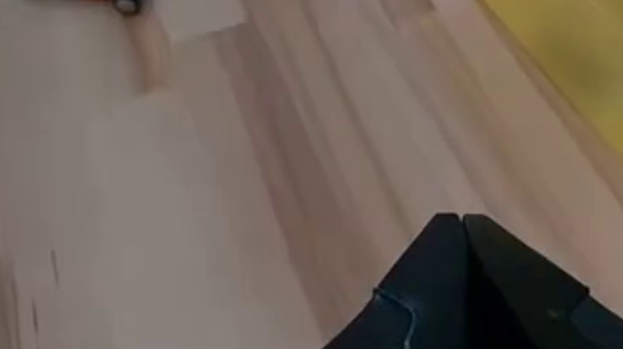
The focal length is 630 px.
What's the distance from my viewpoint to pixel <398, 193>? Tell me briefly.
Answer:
281 mm.
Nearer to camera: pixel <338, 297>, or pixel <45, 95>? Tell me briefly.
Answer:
Closer: pixel <338, 297>
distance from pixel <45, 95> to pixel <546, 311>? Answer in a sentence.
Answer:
I get 301 mm.
